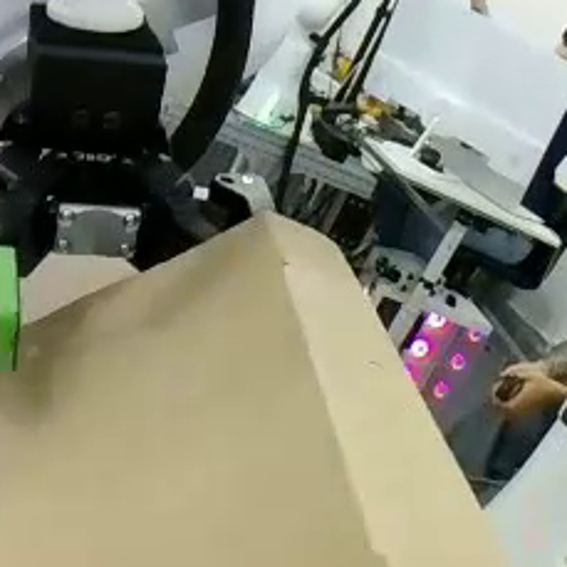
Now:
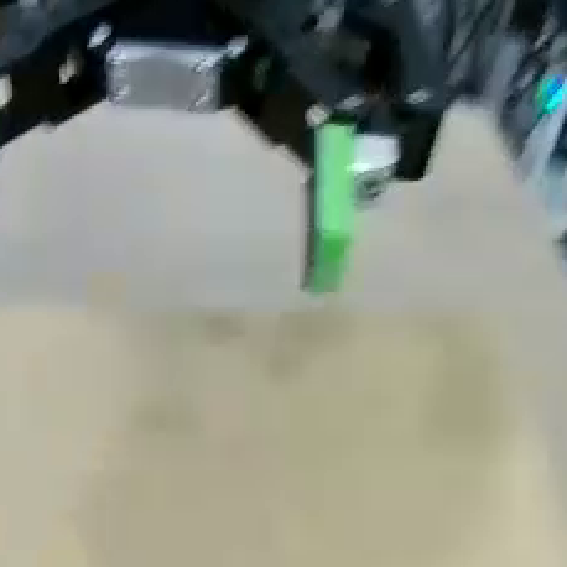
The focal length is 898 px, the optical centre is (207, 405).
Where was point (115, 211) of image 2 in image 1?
out of view
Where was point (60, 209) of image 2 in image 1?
out of view
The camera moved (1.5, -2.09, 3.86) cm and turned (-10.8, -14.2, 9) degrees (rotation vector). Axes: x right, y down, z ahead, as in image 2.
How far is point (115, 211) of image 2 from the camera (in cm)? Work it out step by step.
In image 1: out of view, so can't triangulate
Depth ≈ 52.4 cm
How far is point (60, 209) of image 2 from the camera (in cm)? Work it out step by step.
In image 1: out of view, so can't triangulate
Depth ≈ 51.7 cm
